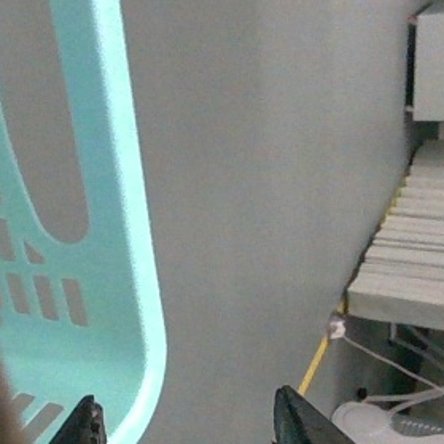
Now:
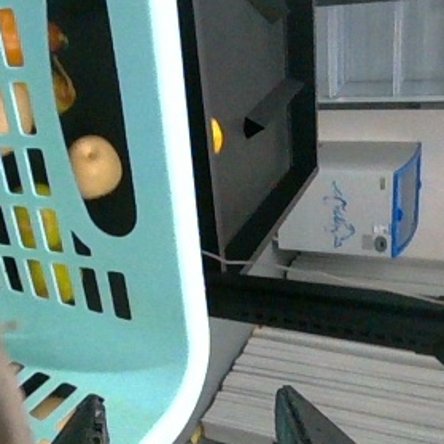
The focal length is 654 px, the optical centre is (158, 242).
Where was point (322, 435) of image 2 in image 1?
on the gripper
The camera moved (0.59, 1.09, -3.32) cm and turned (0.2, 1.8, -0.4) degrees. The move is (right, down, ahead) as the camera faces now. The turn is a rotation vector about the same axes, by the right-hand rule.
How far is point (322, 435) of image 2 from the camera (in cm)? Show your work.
Same point in image 1: it moves with the camera, so can't triangulate
Depth ≈ 8.3 cm
